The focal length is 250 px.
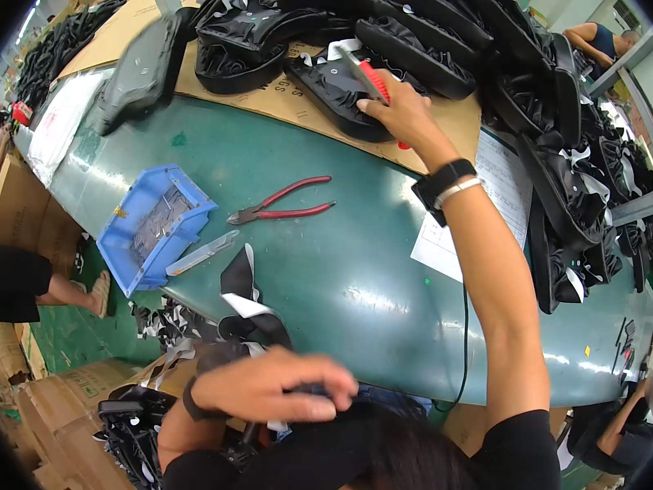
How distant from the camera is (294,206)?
1.158 feet

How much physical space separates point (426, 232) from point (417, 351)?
18.0 centimetres

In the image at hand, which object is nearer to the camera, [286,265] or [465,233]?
[465,233]

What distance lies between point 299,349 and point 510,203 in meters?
0.433

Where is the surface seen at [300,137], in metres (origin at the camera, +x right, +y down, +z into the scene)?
(-0.041, -0.167, 0.367)

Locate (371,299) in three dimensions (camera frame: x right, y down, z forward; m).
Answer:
(0.061, 0.075, 0.340)

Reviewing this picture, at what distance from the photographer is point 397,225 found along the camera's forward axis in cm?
35.6

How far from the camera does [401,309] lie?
0.342m

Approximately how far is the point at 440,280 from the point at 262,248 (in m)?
0.265

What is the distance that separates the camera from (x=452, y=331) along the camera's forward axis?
34.0 centimetres

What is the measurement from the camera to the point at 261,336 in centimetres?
32.3

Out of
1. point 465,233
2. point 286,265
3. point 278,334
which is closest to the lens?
point 465,233

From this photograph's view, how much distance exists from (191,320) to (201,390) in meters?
0.762

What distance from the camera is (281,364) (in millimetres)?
185

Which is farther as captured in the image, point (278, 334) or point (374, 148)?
point (374, 148)

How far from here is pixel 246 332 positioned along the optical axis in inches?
12.26

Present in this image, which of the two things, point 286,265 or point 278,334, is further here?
point 286,265

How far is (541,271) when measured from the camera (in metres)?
0.321

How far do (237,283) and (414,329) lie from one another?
10.15 inches

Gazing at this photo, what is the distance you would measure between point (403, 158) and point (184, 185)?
32.9cm

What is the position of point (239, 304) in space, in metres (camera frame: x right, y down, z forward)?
(-0.114, 0.078, 0.310)

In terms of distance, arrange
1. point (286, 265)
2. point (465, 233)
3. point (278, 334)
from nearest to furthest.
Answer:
1. point (465, 233)
2. point (278, 334)
3. point (286, 265)

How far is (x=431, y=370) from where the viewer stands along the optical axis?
331 millimetres
